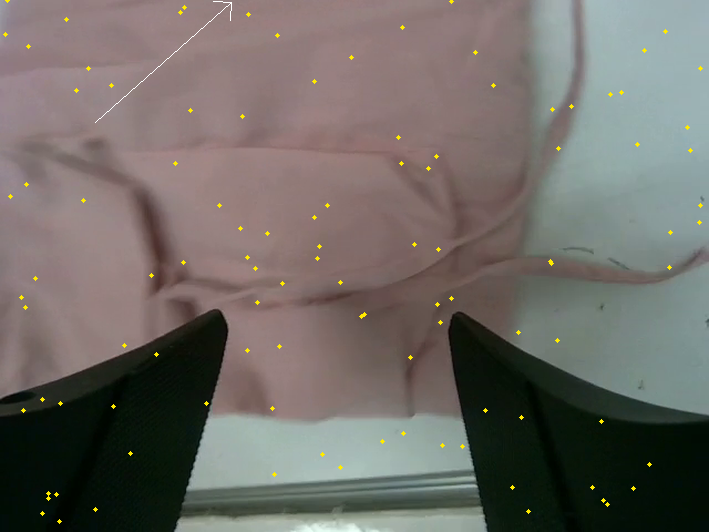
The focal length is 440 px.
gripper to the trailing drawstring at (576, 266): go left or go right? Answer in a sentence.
The trailing drawstring at (576, 266) is positioned to the gripper's right.
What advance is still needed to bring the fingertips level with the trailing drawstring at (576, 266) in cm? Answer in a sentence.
The axial distance from the jaws to the trailing drawstring at (576, 266) is 6.8cm.
